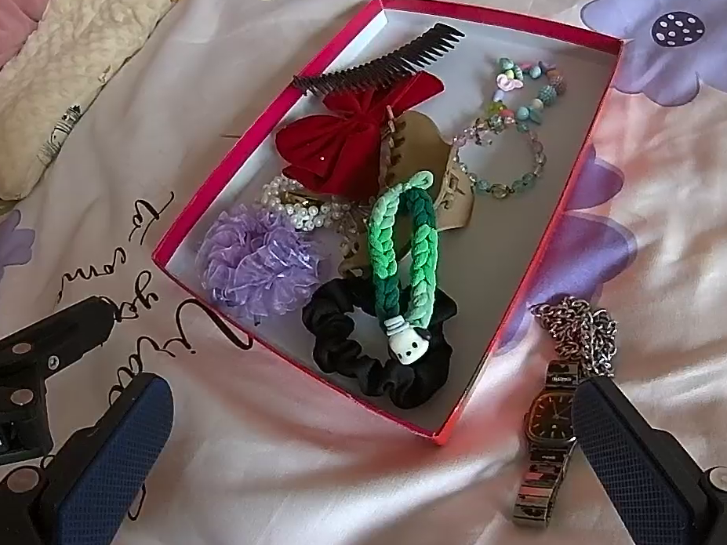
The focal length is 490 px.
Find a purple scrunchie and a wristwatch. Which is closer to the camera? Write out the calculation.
Purple scrunchie: at (261, 269), depth ≈ 25.7 cm
Wristwatch: at (547, 441), depth ≈ 19.7 cm
Comparison: 19.7 < 25.7
Answer: wristwatch
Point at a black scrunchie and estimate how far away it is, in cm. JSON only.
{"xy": [354, 354], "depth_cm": 22.4}
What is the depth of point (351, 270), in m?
0.256
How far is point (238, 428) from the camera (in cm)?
20.9
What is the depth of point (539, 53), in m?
0.324
